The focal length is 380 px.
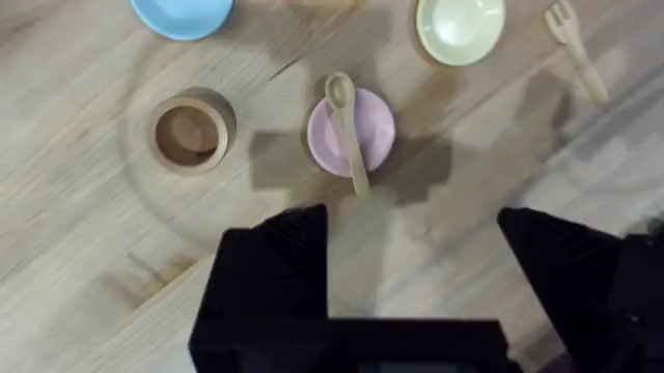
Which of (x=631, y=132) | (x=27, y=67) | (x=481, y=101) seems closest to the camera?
(x=27, y=67)

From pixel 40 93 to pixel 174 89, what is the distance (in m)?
0.10

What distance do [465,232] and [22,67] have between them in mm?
417

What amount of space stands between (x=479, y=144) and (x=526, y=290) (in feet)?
0.59

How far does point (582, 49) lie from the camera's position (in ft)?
1.17

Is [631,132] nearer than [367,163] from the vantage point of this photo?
No

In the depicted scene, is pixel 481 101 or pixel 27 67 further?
pixel 481 101

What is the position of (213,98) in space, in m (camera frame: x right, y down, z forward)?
(-0.092, -0.073, 0.301)

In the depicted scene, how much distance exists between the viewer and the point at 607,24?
0.36 m

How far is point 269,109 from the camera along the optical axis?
331mm

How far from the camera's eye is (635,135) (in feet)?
1.29

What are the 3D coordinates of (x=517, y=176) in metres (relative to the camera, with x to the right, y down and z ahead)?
(0.191, -0.014, 0.384)

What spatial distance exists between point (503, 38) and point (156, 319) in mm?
420

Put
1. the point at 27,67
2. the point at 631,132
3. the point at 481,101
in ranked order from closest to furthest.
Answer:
the point at 27,67 → the point at 481,101 → the point at 631,132

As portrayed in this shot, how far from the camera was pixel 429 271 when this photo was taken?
0.40m

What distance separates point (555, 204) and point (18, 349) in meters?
0.55

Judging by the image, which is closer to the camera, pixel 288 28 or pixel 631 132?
pixel 288 28

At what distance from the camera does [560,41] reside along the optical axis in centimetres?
35.1

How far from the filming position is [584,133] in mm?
383

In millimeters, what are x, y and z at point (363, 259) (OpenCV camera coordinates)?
(35, 70, 381)

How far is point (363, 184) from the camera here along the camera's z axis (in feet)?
1.13

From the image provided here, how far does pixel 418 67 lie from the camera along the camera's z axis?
34.1 centimetres

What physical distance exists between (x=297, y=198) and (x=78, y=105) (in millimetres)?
197
